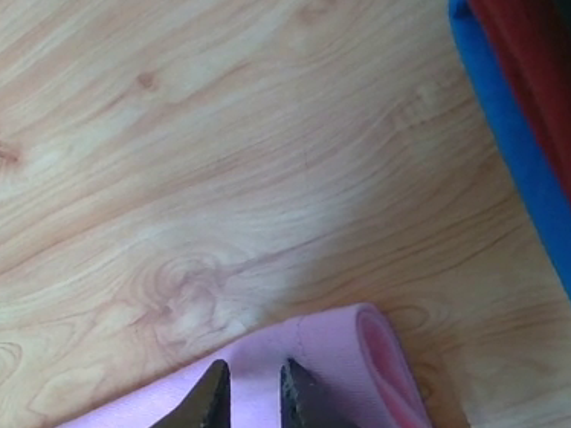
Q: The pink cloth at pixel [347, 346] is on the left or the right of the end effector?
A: right
